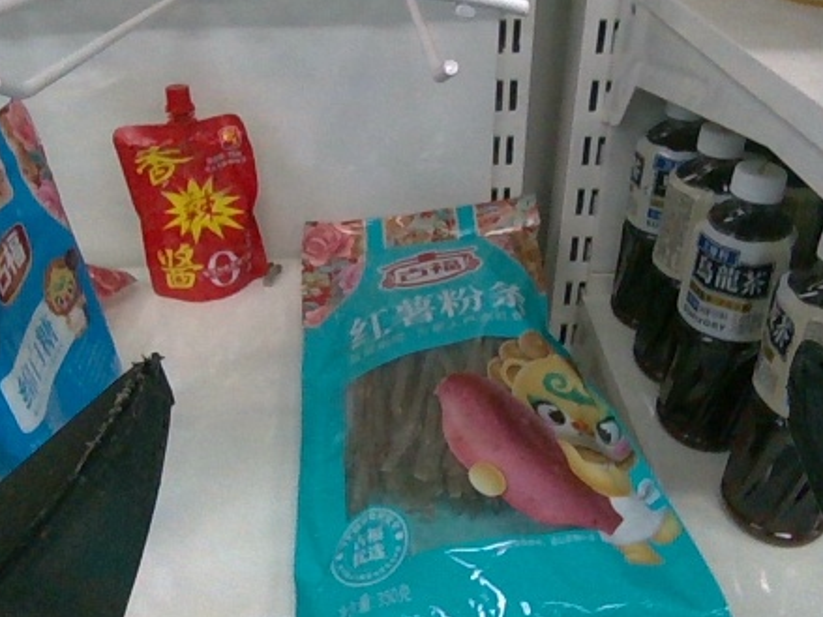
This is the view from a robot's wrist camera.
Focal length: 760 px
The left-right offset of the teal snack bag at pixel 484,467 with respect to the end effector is 0.03 m to the right.
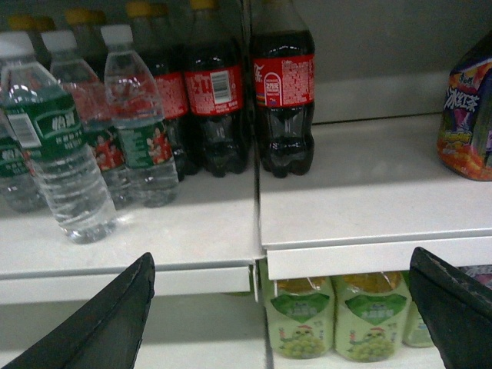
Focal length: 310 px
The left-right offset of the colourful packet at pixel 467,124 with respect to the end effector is 0.25 m to the right.
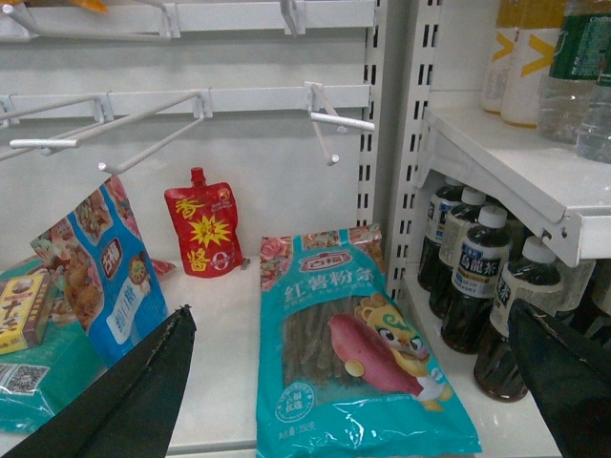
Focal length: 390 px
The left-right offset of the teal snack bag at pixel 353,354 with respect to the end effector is 0.04 m to the right.
